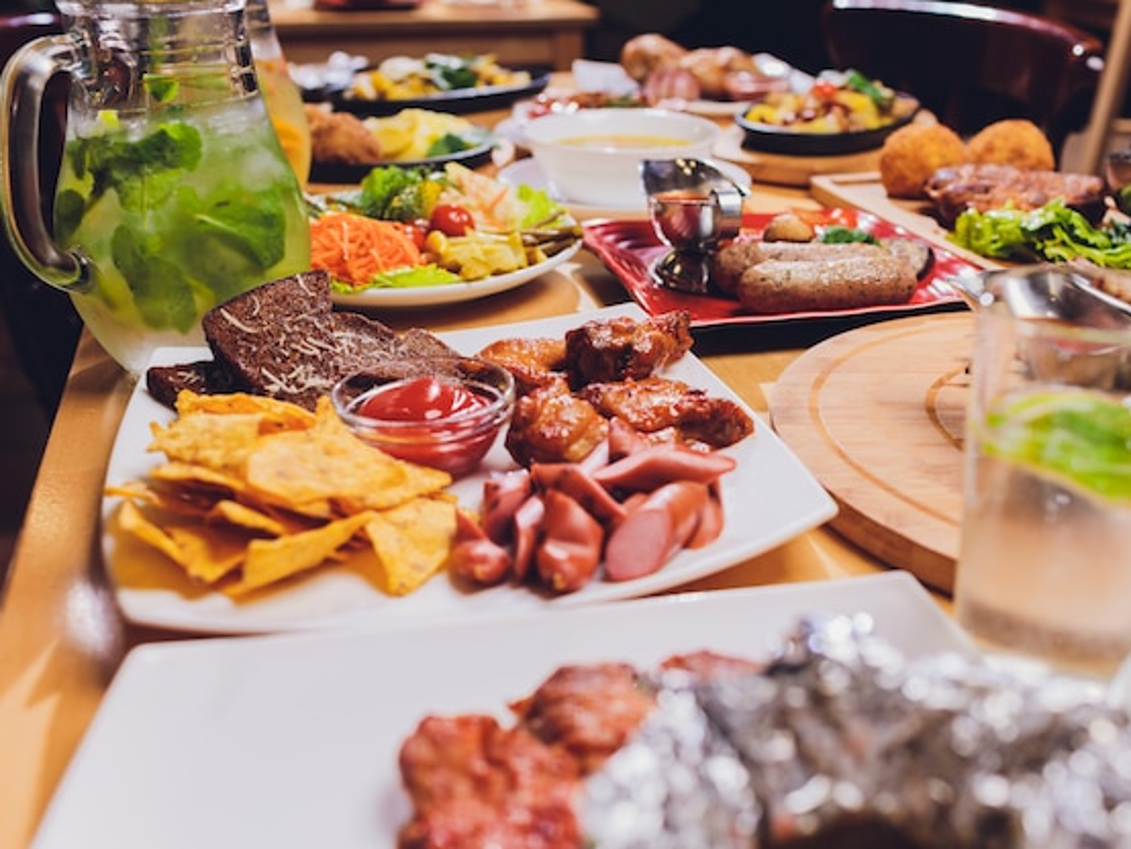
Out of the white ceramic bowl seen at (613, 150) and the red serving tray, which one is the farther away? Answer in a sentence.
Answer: Measured from the camera, the farther of the white ceramic bowl seen at (613, 150) and the red serving tray is the white ceramic bowl.
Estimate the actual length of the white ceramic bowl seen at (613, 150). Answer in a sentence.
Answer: Measured along its longest side, the white ceramic bowl seen at (613, 150) is about 14.1 centimeters.
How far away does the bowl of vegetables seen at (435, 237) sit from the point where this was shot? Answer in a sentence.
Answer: In this image, the depth of the bowl of vegetables seen at (435, 237) is roughly 101.3 centimeters.
